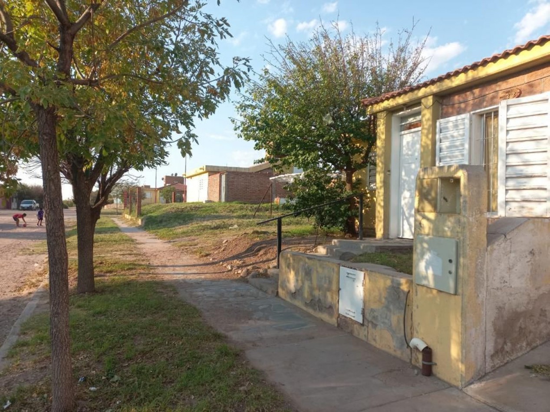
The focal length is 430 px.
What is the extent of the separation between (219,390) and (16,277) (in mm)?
8552

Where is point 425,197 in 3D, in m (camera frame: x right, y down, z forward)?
(1.45, -0.09, 4.16)

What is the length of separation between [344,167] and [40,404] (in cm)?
860

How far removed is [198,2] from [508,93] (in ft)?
15.2

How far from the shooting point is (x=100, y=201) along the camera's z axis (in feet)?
26.1

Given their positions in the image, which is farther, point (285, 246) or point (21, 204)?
point (21, 204)

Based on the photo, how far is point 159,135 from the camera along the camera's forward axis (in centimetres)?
479

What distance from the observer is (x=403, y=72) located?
12109 millimetres

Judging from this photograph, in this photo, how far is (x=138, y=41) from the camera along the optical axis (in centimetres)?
548

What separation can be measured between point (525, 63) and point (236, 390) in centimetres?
567

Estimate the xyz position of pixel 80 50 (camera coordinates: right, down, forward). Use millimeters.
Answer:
(-2786, -2223, 6184)

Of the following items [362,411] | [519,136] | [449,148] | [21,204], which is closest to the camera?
[362,411]

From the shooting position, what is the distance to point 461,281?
367cm

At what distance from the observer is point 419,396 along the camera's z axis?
11.9 feet

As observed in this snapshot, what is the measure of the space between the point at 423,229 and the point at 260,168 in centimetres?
2628

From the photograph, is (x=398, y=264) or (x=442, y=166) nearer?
(x=442, y=166)

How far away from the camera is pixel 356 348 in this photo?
4820 millimetres

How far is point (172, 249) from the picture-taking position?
46.0ft

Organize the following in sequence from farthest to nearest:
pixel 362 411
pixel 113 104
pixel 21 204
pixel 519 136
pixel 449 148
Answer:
pixel 21 204 → pixel 449 148 → pixel 519 136 → pixel 113 104 → pixel 362 411

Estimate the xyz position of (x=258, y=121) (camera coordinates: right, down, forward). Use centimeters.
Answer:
(-42, -223, 1136)

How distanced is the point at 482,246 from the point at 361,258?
3.11 meters

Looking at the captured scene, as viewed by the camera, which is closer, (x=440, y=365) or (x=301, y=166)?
(x=440, y=365)

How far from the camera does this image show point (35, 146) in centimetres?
573
